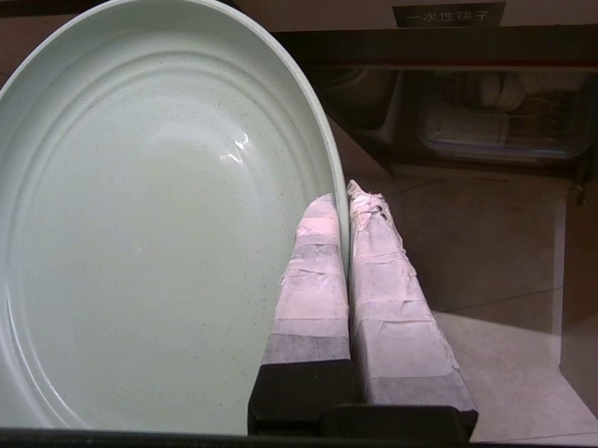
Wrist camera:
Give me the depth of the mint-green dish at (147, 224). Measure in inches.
7.1 inches
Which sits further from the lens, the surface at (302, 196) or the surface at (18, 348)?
the surface at (18, 348)
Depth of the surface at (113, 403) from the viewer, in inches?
6.8 inches
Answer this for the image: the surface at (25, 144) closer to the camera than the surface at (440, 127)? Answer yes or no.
yes
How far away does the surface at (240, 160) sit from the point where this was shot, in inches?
6.6 inches
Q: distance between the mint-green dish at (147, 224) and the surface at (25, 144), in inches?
3.0 inches
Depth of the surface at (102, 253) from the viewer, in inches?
7.3 inches
